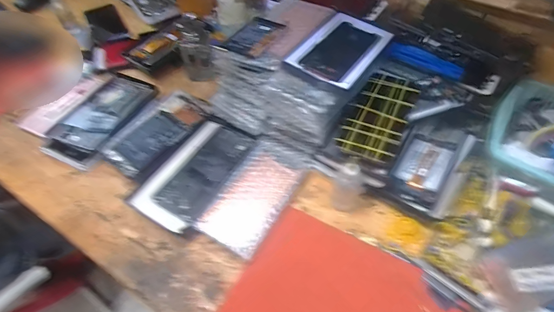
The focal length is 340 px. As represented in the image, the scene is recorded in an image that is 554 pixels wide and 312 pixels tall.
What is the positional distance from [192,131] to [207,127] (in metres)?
0.025

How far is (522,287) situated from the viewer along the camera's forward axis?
14.68 inches

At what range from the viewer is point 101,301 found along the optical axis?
1053 mm

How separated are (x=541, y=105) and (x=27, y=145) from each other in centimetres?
82.3

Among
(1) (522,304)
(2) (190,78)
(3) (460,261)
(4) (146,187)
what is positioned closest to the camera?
(1) (522,304)

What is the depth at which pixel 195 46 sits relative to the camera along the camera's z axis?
63.6cm

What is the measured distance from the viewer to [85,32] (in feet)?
2.578

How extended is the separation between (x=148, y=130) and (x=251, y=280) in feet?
0.939

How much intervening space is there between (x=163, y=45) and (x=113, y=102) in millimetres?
170

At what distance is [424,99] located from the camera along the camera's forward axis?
1.591 feet

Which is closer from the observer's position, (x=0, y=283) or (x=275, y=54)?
(x=275, y=54)

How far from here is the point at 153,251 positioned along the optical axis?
0.440 m

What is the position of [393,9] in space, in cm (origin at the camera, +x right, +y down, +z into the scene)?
(18.7, -23.5, 53.7)

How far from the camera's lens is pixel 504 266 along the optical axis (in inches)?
15.20

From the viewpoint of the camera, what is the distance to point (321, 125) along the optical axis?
1.504 feet

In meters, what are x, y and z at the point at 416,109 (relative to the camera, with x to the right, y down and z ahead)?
(0.197, -0.066, 0.472)

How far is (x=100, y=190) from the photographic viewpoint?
50.2 cm

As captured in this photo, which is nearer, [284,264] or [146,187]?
[284,264]

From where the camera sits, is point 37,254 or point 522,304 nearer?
point 522,304

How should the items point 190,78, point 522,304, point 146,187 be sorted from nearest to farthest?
1. point 522,304
2. point 146,187
3. point 190,78

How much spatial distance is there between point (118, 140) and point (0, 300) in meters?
0.448

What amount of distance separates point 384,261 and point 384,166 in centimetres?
12.1

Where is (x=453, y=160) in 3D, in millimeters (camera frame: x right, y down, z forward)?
(252, 6, 480)
